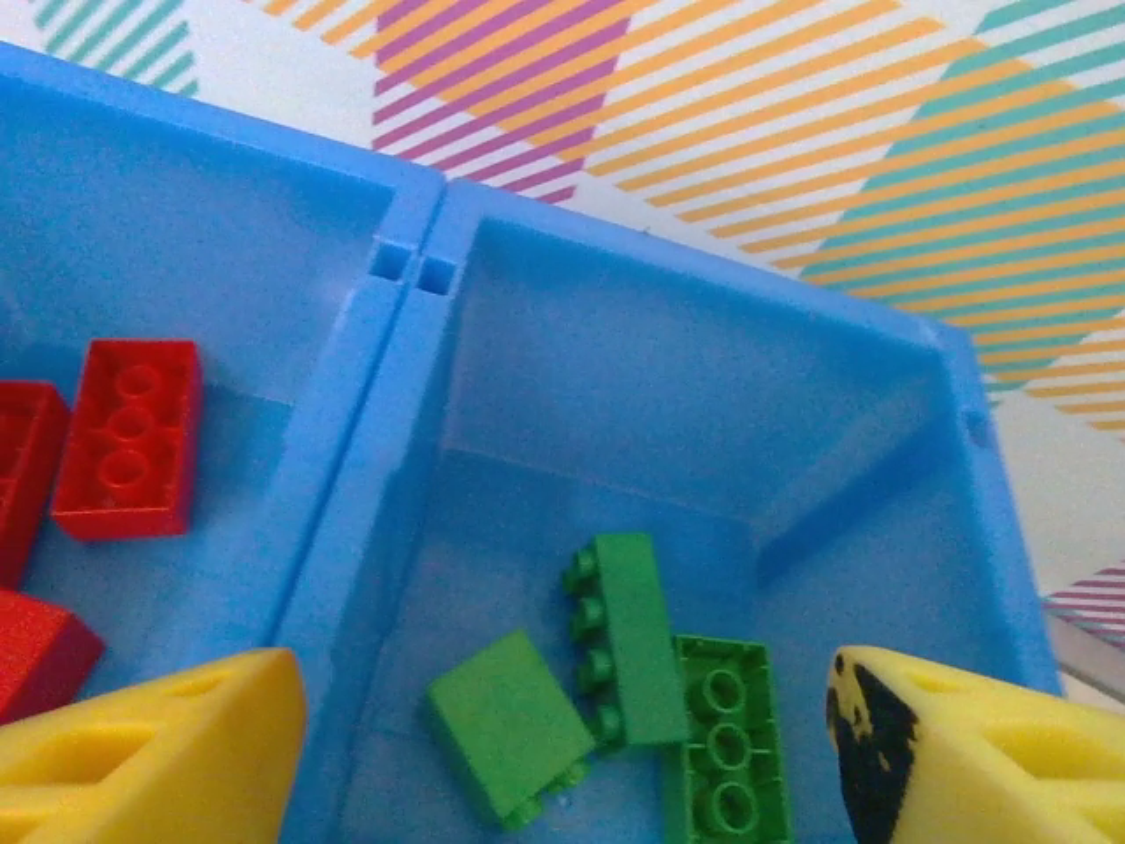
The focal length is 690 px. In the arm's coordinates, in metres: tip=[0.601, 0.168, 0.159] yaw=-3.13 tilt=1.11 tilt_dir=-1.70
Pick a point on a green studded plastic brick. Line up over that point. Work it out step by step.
Green studded plastic brick: pixel (510, 728)
Spot straight below the gripper: (443, 810)
Offset right in the image ≈ 0.013 m
Offset up in the image ≈ 0.017 m
Image right, in the arm's axes = (cos(yaw), sin(yaw)) = (cos(-3.13), sin(-3.13)) = (-1.000, -0.012)
Image up, in the arm's axes = (-sin(yaw), cos(yaw)) = (0.012, -1.000)
Move = offset right · image right + offset up · image up = 0.013 · (-1.000, -0.012) + 0.017 · (0.012, -1.000) = (-0.013, -0.017) m
New position = tip + move = (0.601, 0.168) + (-0.013, -0.017) = (0.588, 0.151) m
Distance to move = √((-0.013)² + (-0.017)²) = 0.021 m
Already lined up (within 0.02 m)? 0.021 ≥ 0.02, so no
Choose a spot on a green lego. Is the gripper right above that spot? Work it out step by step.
Green lego: pixel (725, 778)
Spot straight below the gripper: (443, 810)
Offset right in the image ≈ 0.079 m
Offset up in the image ≈ 0.008 m
Image right, in the arm's axes = (cos(yaw), sin(yaw)) = (cos(-3.13), sin(-3.13)) = (-1.000, -0.012)
Image up, in the arm's axes = (-sin(yaw), cos(yaw)) = (0.012, -1.000)
Move = offset right · image right + offset up · image up = 0.079 · (-1.000, -0.012) + 0.008 · (0.012, -1.000) = (-0.079, -0.009) m
New position = tip + move = (0.601, 0.168) + (-0.079, -0.009) = (0.522, 0.159) m
Distance to move = √((-0.079)² + (-0.009)²) = 0.080 m
Lined up (within 0.02 m)? 0.080 ≥ 0.02, so no
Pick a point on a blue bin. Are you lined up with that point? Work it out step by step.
Blue bin: pixel (587, 377)
Spot straight below the gripper: (443, 810)
Offset right in the image ≈ 0.028 m
Offset up in the image ≈ 0.116 m
Image right, in the arm's axes = (cos(yaw), sin(yaw)) = (cos(-3.13), sin(-3.13)) = (-1.000, -0.012)
Image up, in the arm's axes = (-sin(yaw), cos(yaw)) = (0.012, -1.000)
Move = offset right · image right + offset up · image up = 0.028 · (-1.000, -0.012) + 0.116 · (0.012, -1.000) = (-0.027, -0.116) m
New position = tip + move = (0.601, 0.168) + (-0.027, -0.116) = (0.574, 0.052) m
Distance to move = √((-0.027)² + (-0.116)²) = 0.119 m
Lined up (within 0.02 m)? 0.119 ≥ 0.02, so no
